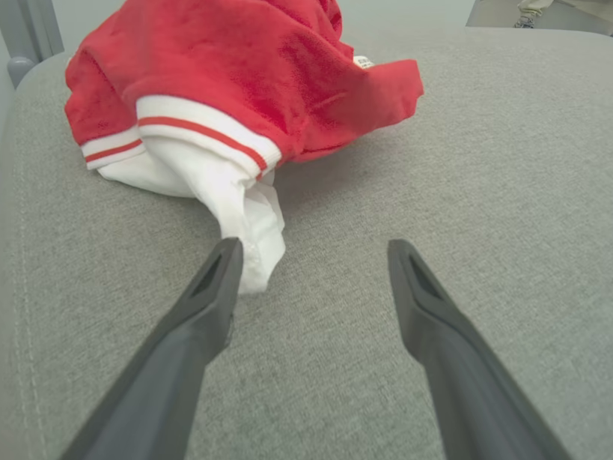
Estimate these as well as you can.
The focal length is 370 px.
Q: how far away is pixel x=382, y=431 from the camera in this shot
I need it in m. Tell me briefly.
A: Pixel x=382, y=431 sits 0.136 m from the camera.
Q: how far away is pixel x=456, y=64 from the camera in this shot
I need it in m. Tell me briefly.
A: Pixel x=456, y=64 sits 0.376 m from the camera.
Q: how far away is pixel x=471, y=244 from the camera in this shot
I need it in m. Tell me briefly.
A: Pixel x=471, y=244 sits 0.197 m from the camera.
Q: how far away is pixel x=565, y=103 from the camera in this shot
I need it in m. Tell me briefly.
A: Pixel x=565, y=103 sits 0.345 m from the camera.
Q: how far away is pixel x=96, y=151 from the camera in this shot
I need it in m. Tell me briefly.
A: Pixel x=96, y=151 sits 0.208 m from the camera.
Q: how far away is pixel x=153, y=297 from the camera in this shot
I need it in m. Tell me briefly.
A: Pixel x=153, y=297 sits 0.164 m from the camera.
